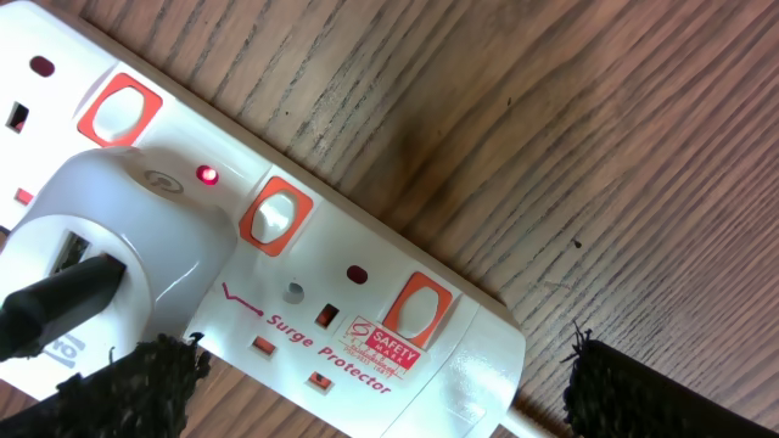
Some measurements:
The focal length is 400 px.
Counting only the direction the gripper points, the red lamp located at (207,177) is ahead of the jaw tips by 4.0 centimetres.
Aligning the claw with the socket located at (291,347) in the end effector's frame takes 3.1 centimetres to the left and 2.2 centimetres down.
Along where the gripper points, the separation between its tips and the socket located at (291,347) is 2.9 centimetres.
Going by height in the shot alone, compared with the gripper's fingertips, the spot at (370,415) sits lower.
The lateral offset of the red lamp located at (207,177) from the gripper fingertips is 5.4 centimetres to the left.
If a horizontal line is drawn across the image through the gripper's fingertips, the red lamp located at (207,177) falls above it.
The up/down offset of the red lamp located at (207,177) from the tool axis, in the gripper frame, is 3.3 centimetres up.
